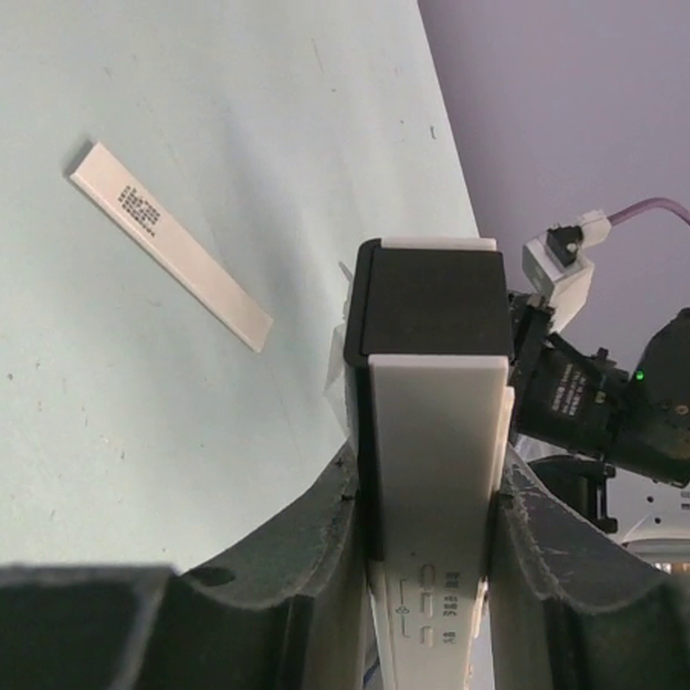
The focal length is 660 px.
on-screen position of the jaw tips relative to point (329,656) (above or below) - above
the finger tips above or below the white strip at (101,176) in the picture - below
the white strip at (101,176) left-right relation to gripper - left
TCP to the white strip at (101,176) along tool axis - 212 mm
